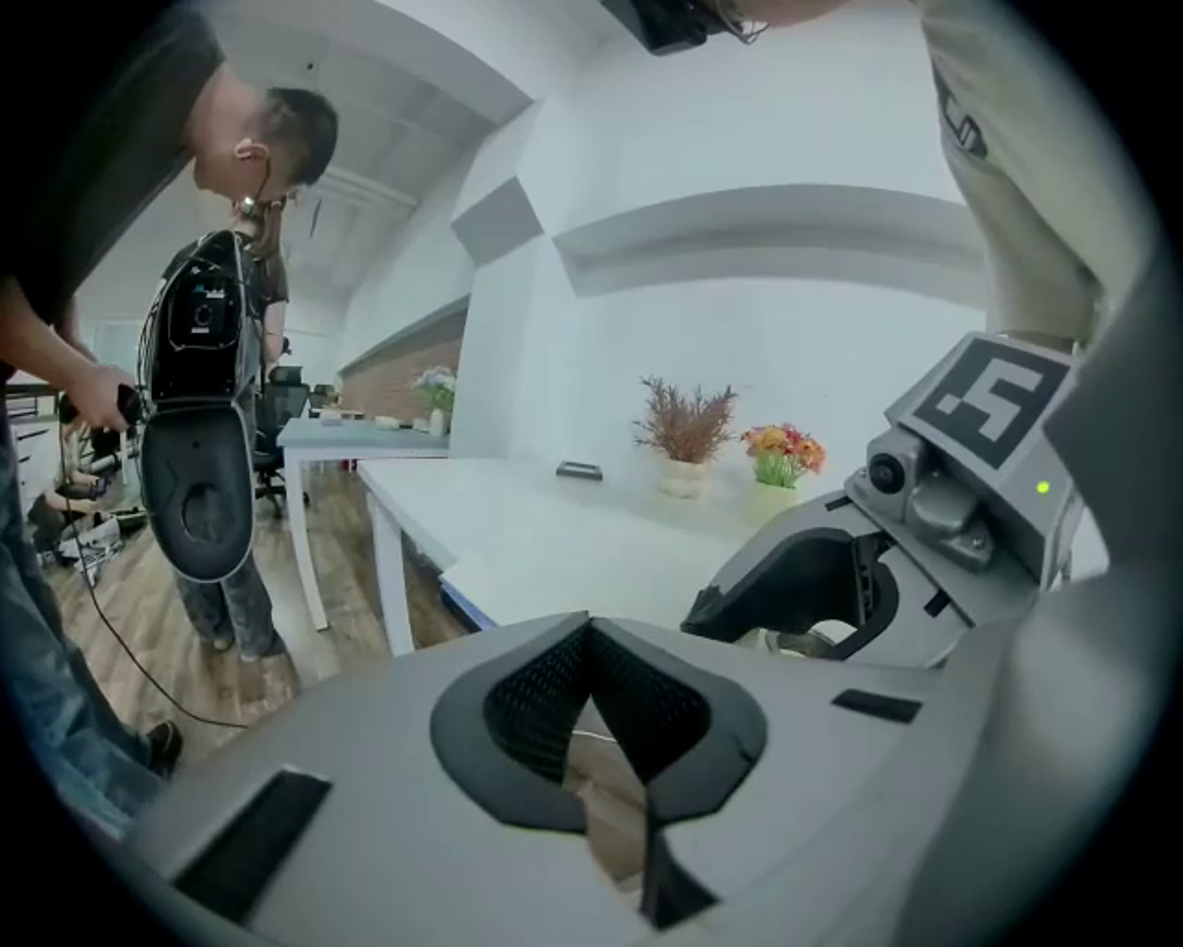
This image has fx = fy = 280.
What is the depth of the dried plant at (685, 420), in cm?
64.8
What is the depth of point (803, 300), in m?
0.497
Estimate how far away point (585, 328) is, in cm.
85.3
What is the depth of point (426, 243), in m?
1.410
